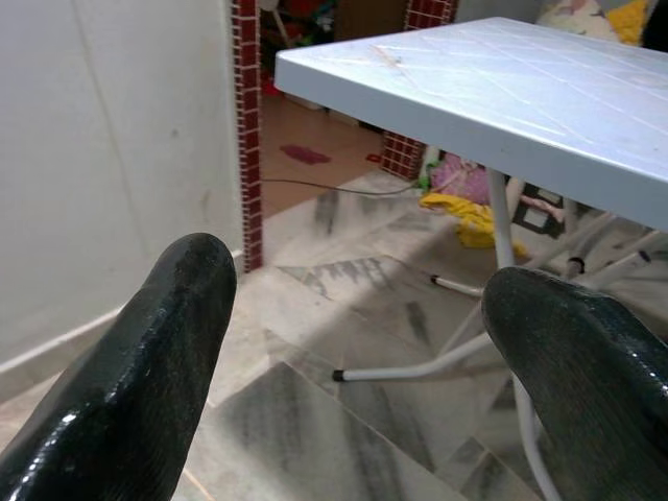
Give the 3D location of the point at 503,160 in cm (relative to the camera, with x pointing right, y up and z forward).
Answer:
(16.1, 8.6, 40.8)

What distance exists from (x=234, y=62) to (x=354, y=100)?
569mm

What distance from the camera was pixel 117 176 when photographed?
0.87m

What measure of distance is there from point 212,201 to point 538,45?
790 millimetres

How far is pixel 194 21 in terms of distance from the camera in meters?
0.86

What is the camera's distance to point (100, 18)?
738mm

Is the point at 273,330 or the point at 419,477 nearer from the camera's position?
the point at 419,477

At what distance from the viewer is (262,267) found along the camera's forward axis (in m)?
1.28

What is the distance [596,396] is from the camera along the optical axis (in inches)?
2.61

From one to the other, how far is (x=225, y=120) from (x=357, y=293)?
0.58m

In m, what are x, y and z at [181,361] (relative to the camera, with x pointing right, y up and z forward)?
(-0.025, -0.018, 0.069)

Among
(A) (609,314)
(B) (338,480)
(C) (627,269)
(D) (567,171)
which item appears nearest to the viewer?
(A) (609,314)

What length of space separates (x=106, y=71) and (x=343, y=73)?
0.54 metres

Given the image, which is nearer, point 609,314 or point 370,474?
point 609,314

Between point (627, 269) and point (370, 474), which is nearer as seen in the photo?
point (627, 269)

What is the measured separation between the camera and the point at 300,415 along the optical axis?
2.967ft

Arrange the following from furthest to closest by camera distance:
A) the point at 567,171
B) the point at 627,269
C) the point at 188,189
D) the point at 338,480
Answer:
the point at 188,189 → the point at 338,480 → the point at 627,269 → the point at 567,171

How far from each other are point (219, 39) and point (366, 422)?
0.88m

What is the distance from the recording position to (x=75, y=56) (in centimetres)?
73.2

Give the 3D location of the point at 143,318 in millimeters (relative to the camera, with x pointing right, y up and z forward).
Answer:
(-30, -11, 66)

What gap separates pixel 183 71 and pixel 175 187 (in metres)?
0.25

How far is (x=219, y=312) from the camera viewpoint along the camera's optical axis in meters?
0.09

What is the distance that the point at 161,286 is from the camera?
7.5cm
